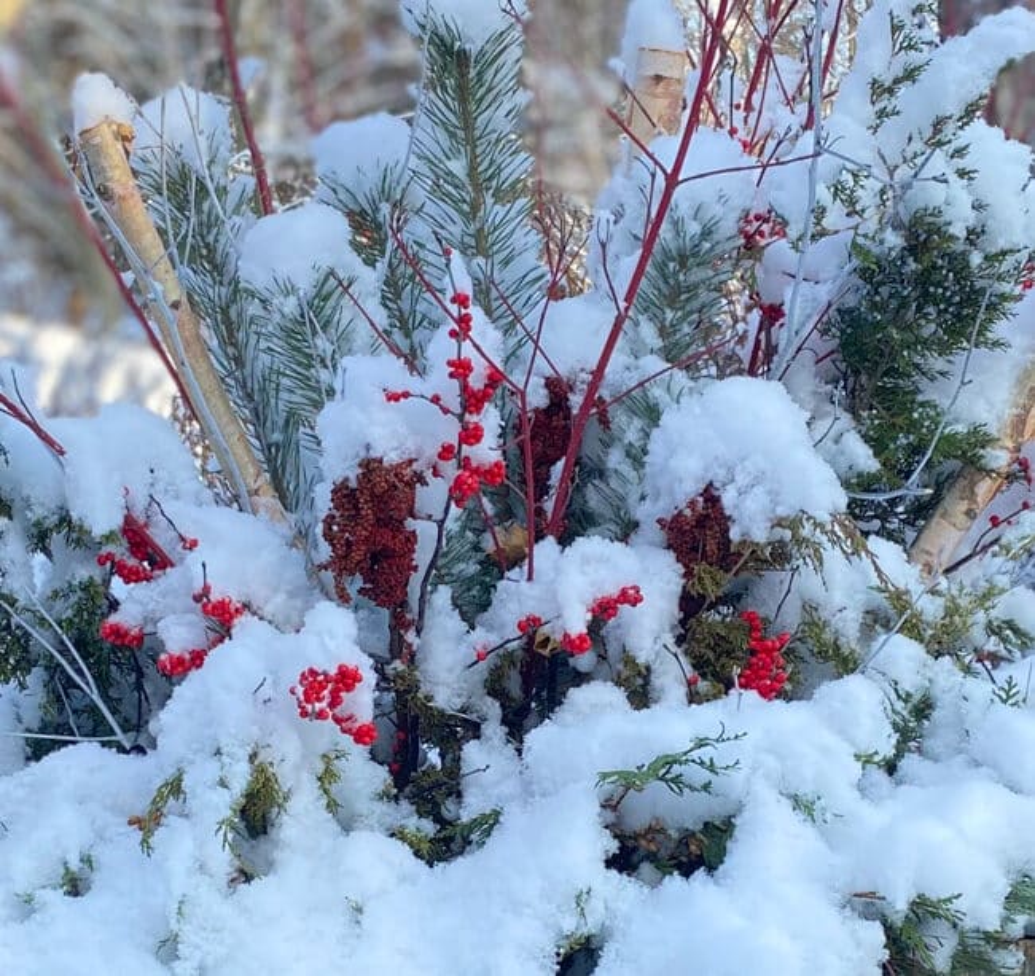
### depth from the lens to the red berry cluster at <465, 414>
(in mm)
1076 mm

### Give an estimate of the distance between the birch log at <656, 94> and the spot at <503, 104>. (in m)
0.186 m

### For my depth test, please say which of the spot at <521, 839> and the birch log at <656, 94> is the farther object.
The birch log at <656, 94>

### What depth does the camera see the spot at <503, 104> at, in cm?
125.4 cm

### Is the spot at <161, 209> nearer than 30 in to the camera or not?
No

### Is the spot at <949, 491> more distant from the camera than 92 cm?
Yes

